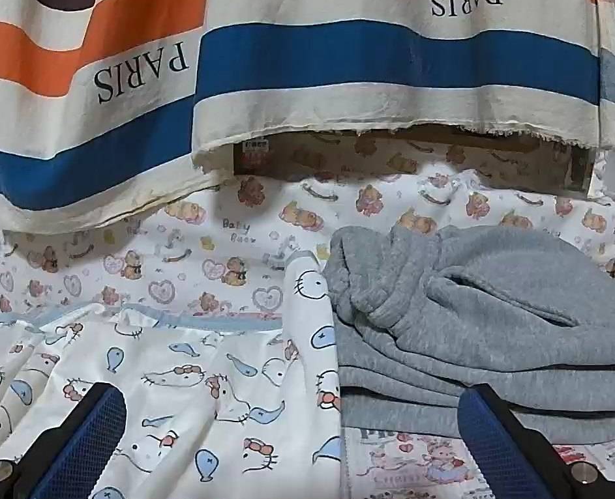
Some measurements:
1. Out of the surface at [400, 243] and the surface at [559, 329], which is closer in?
the surface at [559, 329]
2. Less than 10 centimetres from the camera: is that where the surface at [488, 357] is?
nope
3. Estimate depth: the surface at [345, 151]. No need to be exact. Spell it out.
fifty-three centimetres
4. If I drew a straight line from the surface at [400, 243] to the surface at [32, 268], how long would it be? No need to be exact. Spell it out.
forty-seven centimetres
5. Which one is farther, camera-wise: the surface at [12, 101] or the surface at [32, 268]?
the surface at [32, 268]
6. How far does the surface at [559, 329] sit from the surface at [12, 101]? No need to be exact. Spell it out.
fifty-four centimetres
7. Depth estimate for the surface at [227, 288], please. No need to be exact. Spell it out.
forty-seven centimetres
